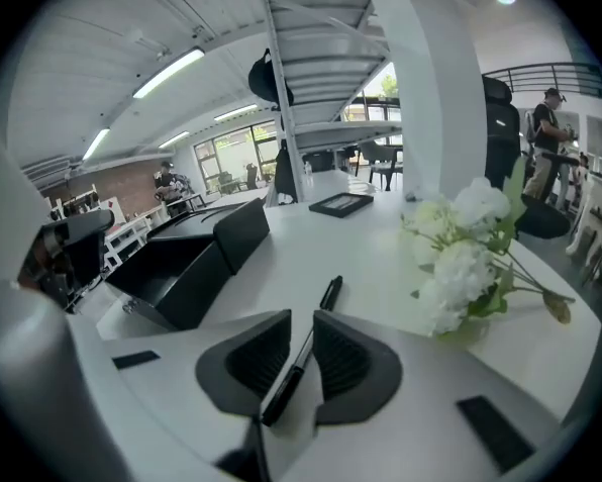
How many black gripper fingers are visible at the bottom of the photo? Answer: Two
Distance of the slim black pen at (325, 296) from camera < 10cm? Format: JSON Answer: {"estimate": false}
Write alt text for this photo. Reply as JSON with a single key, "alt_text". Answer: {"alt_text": "Wide-angle view from a gripper over a white table holding a black pen, white artificial-looking flowers and an open black box, with a bright workspace behind."}
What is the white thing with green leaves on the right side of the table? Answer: A bunch of white flowers
